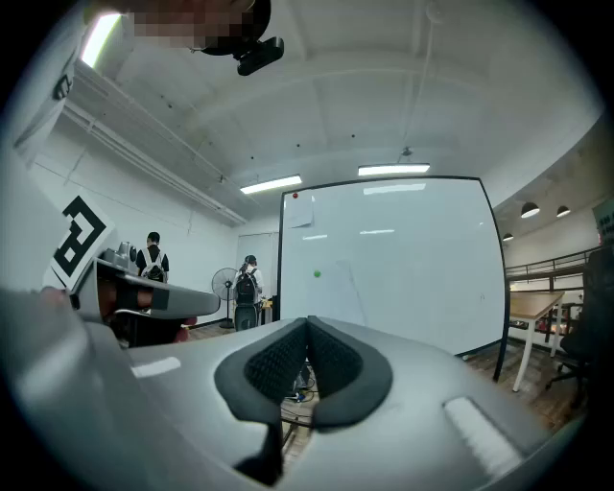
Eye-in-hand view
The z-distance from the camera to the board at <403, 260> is 1.8ft.
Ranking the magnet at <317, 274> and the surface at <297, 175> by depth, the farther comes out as the surface at <297, 175>.
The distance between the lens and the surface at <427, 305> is 1.6ft.
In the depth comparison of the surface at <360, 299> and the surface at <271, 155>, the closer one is the surface at <360, 299>.
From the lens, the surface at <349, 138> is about 7.8ft away.
